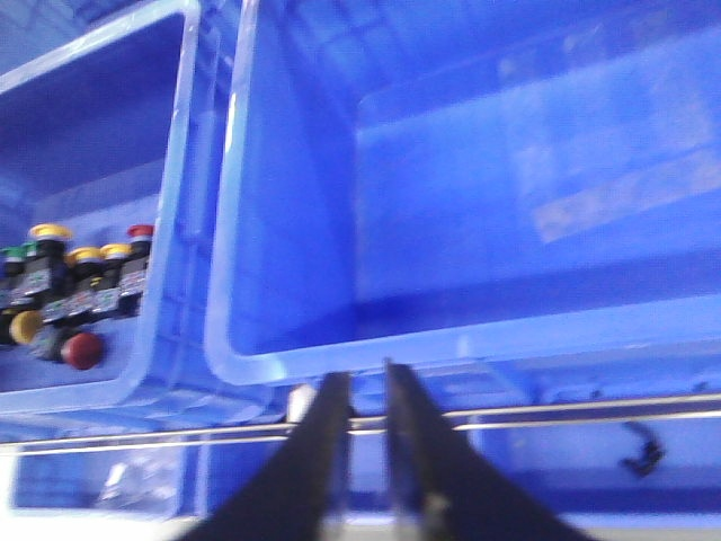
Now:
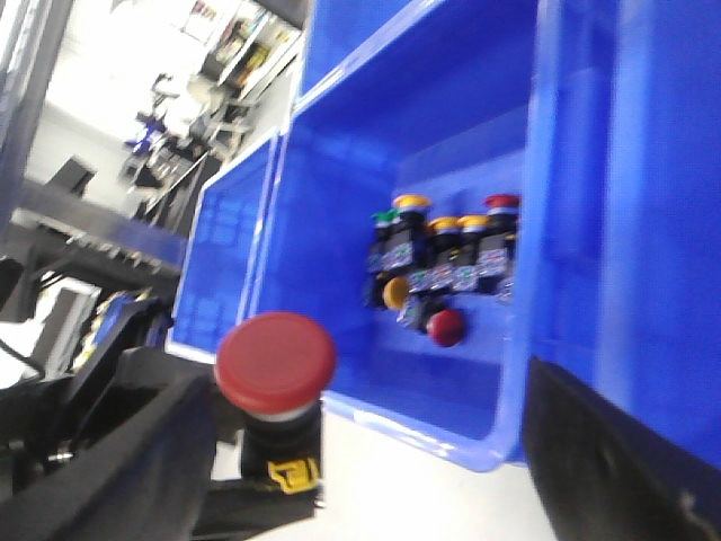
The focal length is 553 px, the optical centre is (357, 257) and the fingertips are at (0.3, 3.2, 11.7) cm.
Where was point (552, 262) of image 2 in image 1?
[182, 243]
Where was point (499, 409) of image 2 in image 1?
[134, 350]
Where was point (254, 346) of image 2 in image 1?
out of view
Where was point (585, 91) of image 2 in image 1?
[208, 125]
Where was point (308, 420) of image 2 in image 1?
out of view
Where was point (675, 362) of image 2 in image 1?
[260, 292]
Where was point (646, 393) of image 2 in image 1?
[240, 308]
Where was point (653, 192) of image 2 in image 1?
[249, 184]
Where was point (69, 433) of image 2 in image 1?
out of view
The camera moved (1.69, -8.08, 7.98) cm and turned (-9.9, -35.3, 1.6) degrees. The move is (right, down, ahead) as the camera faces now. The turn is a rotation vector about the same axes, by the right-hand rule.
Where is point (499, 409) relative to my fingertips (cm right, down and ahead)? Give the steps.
In image 1: (134, 350)
Lens distortion: small
Without the rotation = (134, 350) rotated by (9.9, 35.3, -1.6) degrees = (491, 250)
Shift in y = 250 - 409 = -159 px
Pixels from centre = 250 - 257 = -7 px
Depth = (focal length * move down - pixels from centre * move ahead) / shift = (553 * (-8.08) - (-7) * 7.98) / (-159) = (-4468.24 - (-55.86)) / (-159) = -4412.38 / (-159) = 27.8 cm
Right of the camera = (x - centre x) * depth / focal length = (499 - 357) * 27.8 / 553 = 7.1 cm
Down from the camera = (y - centre y) * depth / focal length = (409 - 257) * 27.8 / 553 = 7.6 cm
Offset = (right, down, depth) - fingertips = (7.1, 7.6, 27.8) - (0.3, 3.2, 11.7) = (6.8, 4.4, 16.1) cm
Between the fingers? no
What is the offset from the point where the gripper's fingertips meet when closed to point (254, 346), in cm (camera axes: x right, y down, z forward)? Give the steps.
In image 1: out of view, so can't triangulate
Estimated depth: about 17.3 cm
Right of the camera = (x - centre x) * depth / focal length = (254 - 357) * 17.3 / 553 = -3.2 cm
Down from the camera = (y - centre y) * depth / focal length = (346 - 257) * 17.3 / 553 = 2.8 cm
Offset = (right, down, depth) - fingertips = (-3.2, 2.8, 17.3) - (0.3, 3.2, 11.7) = (-3.5, -0.4, 5.6) cm
Between the fingers? no
